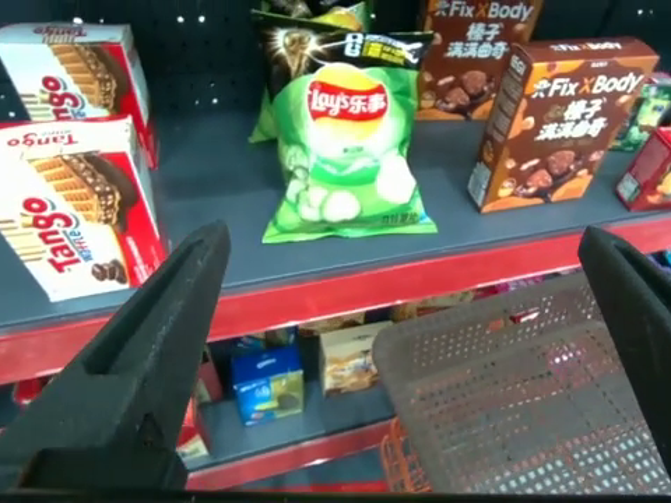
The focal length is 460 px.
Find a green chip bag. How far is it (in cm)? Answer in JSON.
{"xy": [341, 71], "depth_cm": 43.1}
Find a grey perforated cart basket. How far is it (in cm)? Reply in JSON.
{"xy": [512, 397], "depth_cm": 53.0}
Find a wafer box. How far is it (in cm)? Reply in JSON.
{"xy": [56, 176], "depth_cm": 29.5}
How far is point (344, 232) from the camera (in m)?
0.460
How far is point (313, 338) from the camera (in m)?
0.887
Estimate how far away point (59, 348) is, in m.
0.365
